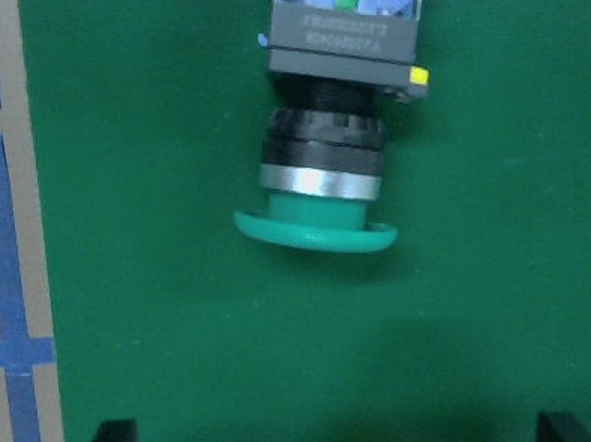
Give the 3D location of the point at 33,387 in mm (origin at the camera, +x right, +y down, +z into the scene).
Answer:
(-96, 61, 257)

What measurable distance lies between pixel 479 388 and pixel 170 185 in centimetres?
9.8

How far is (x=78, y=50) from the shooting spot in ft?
0.548

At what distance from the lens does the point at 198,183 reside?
17.5 cm

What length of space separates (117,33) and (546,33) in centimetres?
10.8

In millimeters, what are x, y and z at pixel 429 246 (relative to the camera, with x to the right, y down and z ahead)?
(35, 7, 182)

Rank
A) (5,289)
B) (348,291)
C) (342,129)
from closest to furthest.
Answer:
(342,129), (348,291), (5,289)

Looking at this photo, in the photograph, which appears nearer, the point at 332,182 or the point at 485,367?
the point at 332,182

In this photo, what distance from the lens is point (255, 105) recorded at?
172 millimetres

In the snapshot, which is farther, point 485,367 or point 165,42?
point 485,367

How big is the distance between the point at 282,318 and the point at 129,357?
0.133 feet

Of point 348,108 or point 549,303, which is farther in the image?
point 549,303

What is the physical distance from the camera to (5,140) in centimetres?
24.1

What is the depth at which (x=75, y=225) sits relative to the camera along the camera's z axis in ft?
0.570

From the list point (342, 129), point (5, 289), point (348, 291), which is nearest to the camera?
point (342, 129)

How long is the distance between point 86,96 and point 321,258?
0.072 meters

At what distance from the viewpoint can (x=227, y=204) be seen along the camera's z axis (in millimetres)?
176

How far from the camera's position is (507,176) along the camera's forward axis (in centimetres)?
18.0

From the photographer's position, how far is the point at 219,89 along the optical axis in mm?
171

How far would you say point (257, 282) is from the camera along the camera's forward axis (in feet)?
0.590

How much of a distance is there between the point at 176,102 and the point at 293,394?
8.2 cm

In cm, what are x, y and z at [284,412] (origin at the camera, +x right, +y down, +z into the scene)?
(-0.3, 5.1, 18.6)
